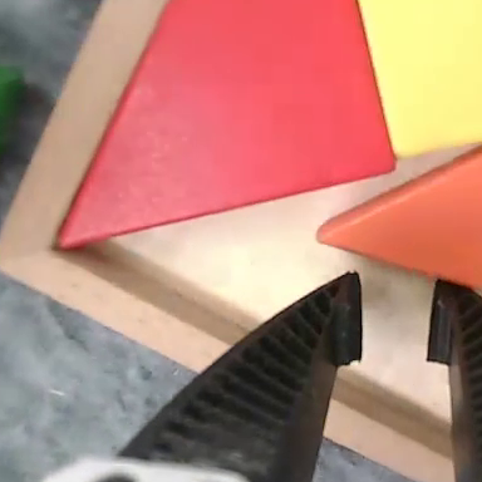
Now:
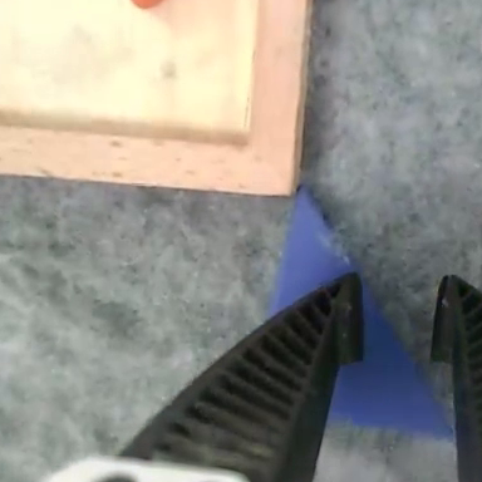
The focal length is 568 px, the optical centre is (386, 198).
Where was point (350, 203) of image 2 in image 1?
out of view
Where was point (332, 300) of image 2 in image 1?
on the gripper
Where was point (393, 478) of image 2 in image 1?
out of view
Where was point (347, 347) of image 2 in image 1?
on the gripper
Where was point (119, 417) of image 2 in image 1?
out of view
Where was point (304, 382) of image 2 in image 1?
on the gripper
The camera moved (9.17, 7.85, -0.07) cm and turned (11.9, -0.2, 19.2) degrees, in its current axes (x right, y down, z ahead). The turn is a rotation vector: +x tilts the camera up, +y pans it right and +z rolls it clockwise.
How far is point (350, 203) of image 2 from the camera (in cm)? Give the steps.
Same point in image 1: out of view, so can't triangulate
Depth ≈ 13.6 cm
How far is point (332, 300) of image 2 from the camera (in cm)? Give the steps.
Same point in image 1: it moves with the camera, so can't triangulate
Depth ≈ 11.6 cm
